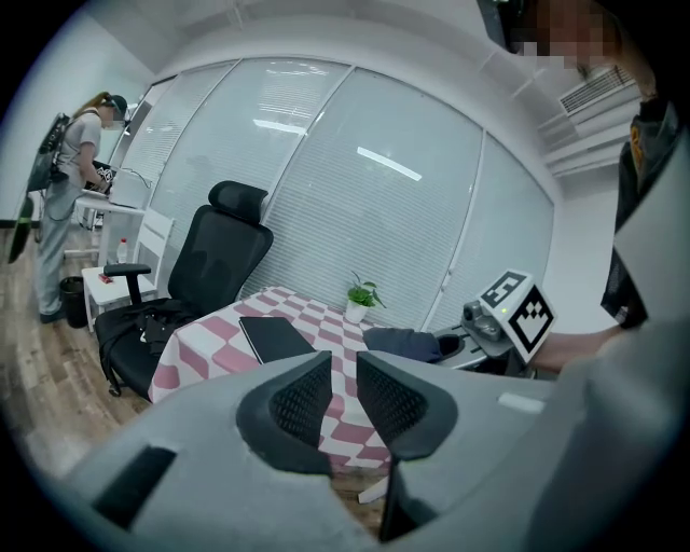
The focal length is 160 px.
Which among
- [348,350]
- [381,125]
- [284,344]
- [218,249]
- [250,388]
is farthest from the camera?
[381,125]

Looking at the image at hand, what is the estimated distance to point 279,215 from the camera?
832 mm

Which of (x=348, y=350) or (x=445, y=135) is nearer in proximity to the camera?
(x=348, y=350)

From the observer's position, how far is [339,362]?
0.400 m

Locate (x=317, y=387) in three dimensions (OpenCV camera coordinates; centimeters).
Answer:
(-1.9, 7.6, 9.5)

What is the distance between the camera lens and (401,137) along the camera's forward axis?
0.802m

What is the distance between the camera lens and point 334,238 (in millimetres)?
852

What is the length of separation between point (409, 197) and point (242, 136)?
1127 millimetres

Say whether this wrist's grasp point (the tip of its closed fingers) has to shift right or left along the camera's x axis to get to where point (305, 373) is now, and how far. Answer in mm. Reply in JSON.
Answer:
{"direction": "left", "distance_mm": 31}

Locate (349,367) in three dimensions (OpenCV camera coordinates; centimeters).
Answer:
(1.1, 24.8, 39.8)

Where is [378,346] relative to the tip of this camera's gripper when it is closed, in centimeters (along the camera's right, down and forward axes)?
(3.2, 3.3, 7.1)

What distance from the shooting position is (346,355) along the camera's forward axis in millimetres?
450

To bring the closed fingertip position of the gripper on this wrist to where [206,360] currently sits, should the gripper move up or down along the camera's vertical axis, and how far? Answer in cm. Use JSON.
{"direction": "down", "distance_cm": 10.9}

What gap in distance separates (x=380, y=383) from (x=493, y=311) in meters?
0.148

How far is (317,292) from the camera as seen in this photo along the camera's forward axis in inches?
34.40

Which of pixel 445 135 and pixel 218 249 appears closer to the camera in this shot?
pixel 218 249

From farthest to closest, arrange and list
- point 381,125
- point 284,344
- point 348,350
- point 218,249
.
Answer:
point 381,125
point 218,249
point 348,350
point 284,344

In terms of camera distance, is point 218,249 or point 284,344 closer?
point 284,344

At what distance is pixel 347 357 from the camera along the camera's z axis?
441 mm

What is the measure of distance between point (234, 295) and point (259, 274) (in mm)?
222

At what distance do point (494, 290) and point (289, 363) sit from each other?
0.766ft

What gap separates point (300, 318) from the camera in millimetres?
565

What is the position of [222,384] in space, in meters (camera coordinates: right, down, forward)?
(-0.062, 0.056, 0.061)

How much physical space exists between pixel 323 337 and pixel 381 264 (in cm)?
52.0

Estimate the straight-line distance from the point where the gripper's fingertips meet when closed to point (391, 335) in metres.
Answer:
0.092

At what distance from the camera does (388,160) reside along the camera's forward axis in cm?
81.6

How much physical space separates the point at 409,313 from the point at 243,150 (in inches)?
55.96
